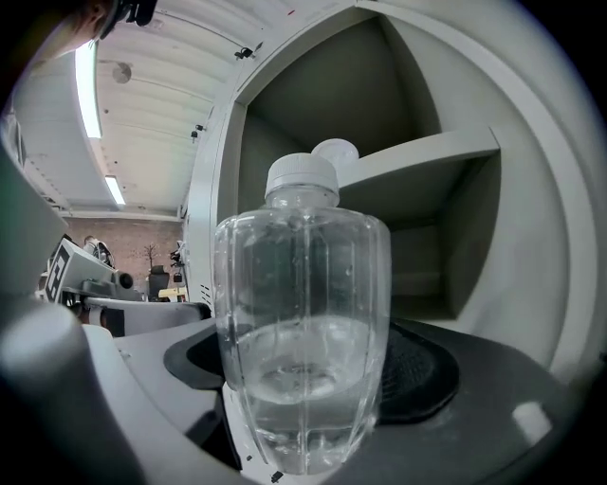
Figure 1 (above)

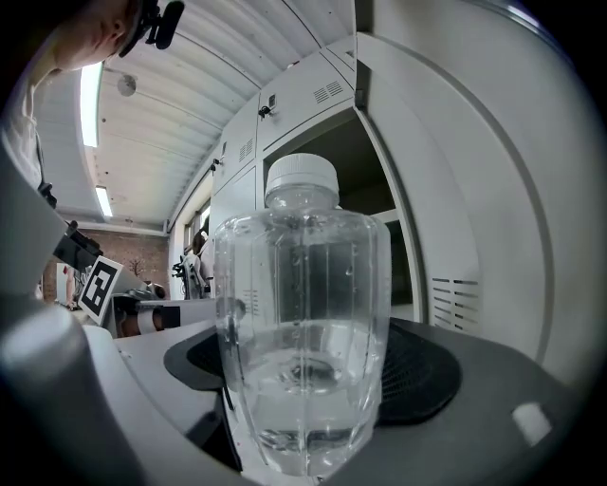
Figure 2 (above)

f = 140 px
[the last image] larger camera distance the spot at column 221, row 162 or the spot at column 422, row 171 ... the spot at column 221, row 162
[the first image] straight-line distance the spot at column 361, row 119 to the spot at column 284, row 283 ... 0.380 meters
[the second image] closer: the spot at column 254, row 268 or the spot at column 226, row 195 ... the spot at column 254, row 268
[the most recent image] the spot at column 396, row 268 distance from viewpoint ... 0.482 meters
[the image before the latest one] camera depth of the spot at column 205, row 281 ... 0.178 meters
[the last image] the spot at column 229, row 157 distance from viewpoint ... 0.447 meters
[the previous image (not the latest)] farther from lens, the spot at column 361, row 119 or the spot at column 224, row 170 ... the spot at column 361, row 119
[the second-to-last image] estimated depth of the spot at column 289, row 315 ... 0.062 meters
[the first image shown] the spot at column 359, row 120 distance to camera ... 0.253 meters
